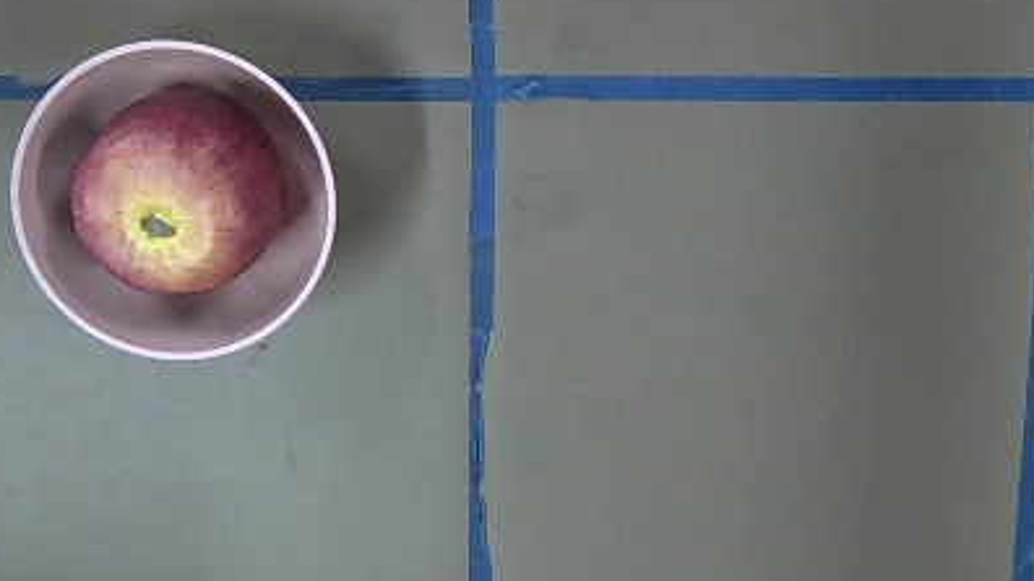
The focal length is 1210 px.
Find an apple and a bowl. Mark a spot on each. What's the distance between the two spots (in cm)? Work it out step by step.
Apple: at (178, 178), depth: about 44.4 cm
Bowl: at (157, 326), depth: about 47.6 cm
Offset across the image: about 6.0 cm
Depth offset = 47.6 - 44.4 = 3.2 cm
Total distance = sqrt(offset across the image^2 + depth offset^2) = sqrt(6.0^2 + 3.2^2) = 6.8 cm
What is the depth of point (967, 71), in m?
0.50
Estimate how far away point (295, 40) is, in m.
0.49
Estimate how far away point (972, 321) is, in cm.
51.4
